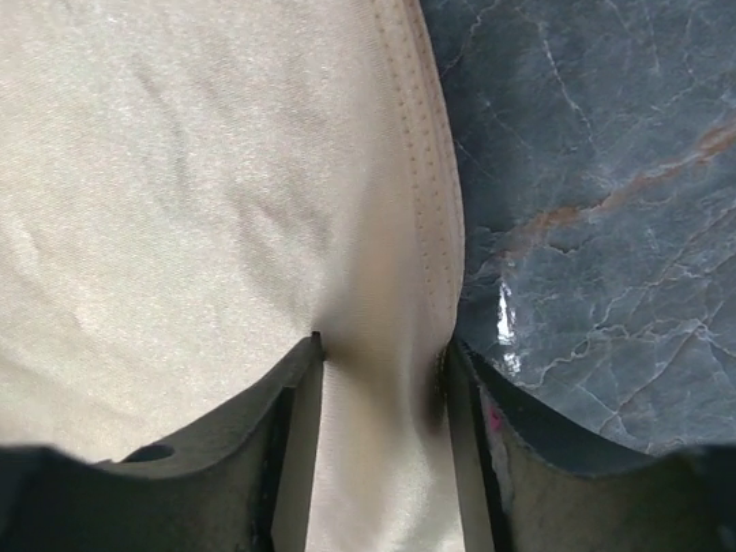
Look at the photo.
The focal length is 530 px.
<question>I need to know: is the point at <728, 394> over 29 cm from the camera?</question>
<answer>No</answer>
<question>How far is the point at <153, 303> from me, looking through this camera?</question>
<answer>About 0.150 m.</answer>
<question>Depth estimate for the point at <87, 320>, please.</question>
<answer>Estimated at 0.154 m.</answer>
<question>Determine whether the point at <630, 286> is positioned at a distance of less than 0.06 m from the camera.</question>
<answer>No</answer>
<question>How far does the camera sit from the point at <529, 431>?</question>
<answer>The point at <529, 431> sits about 0.083 m away.</answer>
